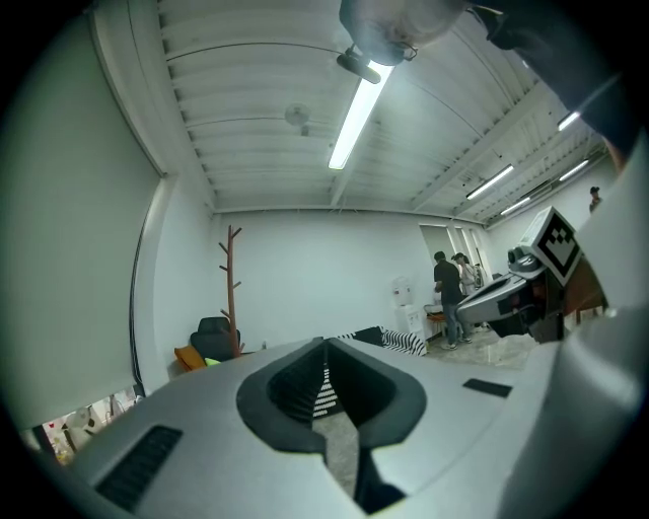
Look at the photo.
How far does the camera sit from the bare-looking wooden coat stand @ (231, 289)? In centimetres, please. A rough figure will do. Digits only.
86
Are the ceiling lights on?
Yes, they're lit.
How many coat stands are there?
There is one coat stand.
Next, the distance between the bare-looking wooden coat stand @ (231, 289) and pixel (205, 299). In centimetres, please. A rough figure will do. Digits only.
144
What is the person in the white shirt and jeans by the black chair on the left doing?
Nobody is by that chair; the people are standing on the right.
